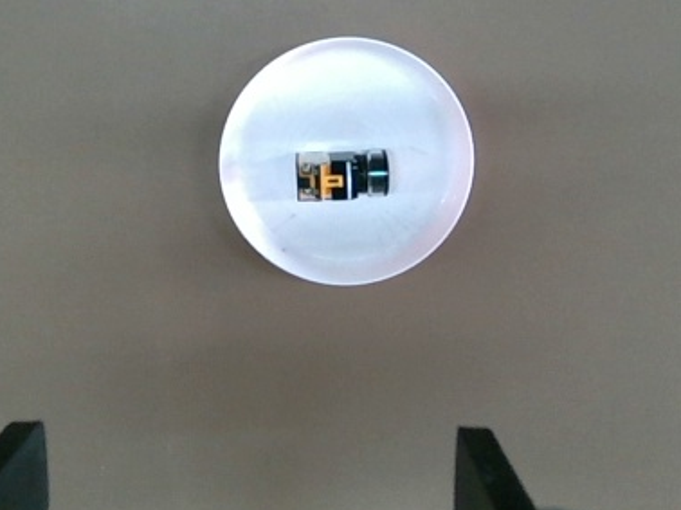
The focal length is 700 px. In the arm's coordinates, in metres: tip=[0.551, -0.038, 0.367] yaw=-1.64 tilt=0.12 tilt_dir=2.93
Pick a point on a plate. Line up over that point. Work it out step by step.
Plate: pixel (281, 238)
Spot straight below the gripper: (292, 154)
Offset right in the image ~ -0.009 m
Offset up in the image ~ -0.067 m
Image right, in the arm's axes = (cos(yaw), sin(yaw)) = (cos(-1.64), sin(-1.64)) = (-0.069, -0.998)
Image up, in the arm's axes = (-sin(yaw), cos(yaw)) = (0.998, -0.069)
Move = offset right * image right + offset up * image up = -0.009 * (-0.069, -0.998) + (-0.067) * (0.998, -0.069) = (-0.066, 0.014) m
Goal = tip + move = (0.551, -0.038) + (-0.066, 0.014) = (0.485, -0.024) m
Distance to move = sqrt((-0.066)**2 + 0.014**2) = 0.067 m
Lined up already (within 0.02 m)? 0.067 >= 0.02, so no
